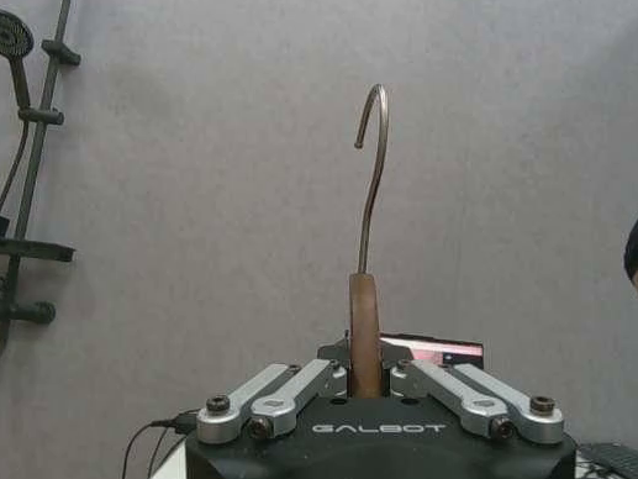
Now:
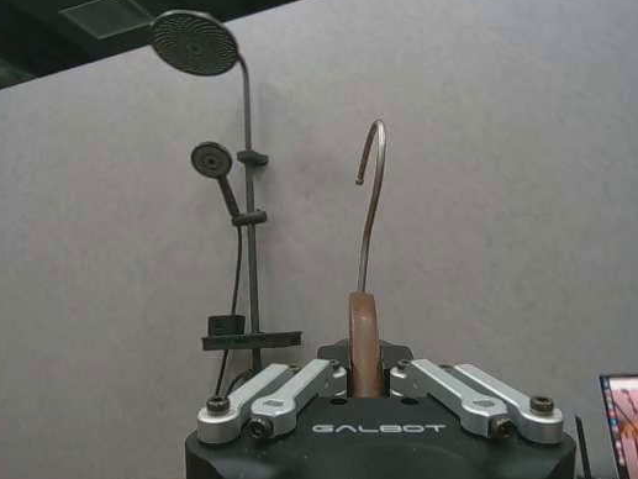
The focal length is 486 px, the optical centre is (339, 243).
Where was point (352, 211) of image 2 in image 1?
[161, 140]
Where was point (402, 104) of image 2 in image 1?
[238, 50]
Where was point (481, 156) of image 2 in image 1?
[298, 121]
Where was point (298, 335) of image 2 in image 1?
[69, 251]
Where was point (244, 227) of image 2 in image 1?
[33, 124]
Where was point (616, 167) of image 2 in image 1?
[405, 163]
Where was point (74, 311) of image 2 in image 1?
out of view
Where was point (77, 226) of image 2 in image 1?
out of view
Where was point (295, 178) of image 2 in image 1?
[107, 89]
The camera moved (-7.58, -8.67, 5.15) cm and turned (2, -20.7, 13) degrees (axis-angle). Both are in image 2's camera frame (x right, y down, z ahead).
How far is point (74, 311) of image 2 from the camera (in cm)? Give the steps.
Same point in image 1: out of view, so can't triangulate
Depth ≈ 172.0 cm
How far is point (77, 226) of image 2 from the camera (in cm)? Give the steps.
Same point in image 1: out of view, so can't triangulate
Depth ≈ 176.3 cm
